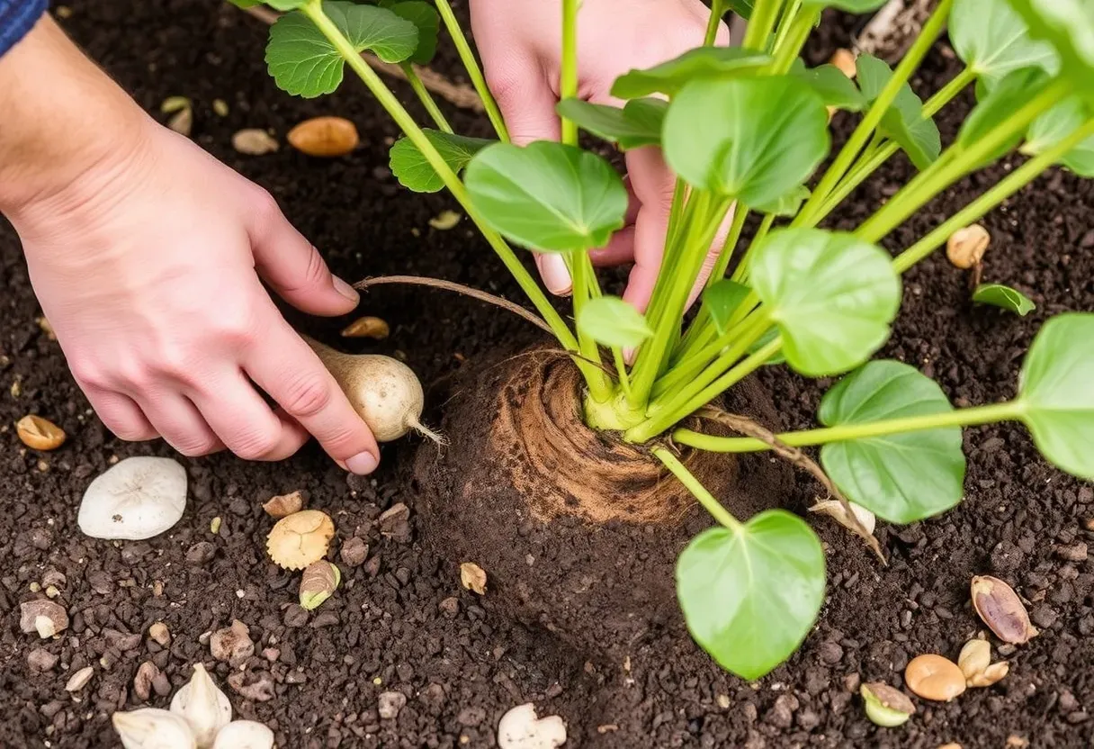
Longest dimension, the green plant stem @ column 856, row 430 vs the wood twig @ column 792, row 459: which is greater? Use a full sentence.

Of the green plant stem @ column 856, row 430 and the wood twig @ column 792, row 459, the object with the longer maximum extent is the green plant stem.

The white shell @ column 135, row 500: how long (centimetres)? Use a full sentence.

End to end, the white shell @ column 135, row 500 spans about 5.0 cm.

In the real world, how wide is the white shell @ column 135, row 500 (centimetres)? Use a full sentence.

Width-wise, the white shell @ column 135, row 500 comes in at 3.5 cm.

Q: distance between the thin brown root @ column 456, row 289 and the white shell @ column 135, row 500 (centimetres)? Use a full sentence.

The distance separating the thin brown root @ column 456, row 289 and the white shell @ column 135, row 500 is roughly 17.9 cm.

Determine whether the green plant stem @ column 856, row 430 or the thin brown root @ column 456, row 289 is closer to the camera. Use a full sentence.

Of the green plant stem @ column 856, row 430 and the thin brown root @ column 456, row 289, the shallower in depth is the green plant stem.

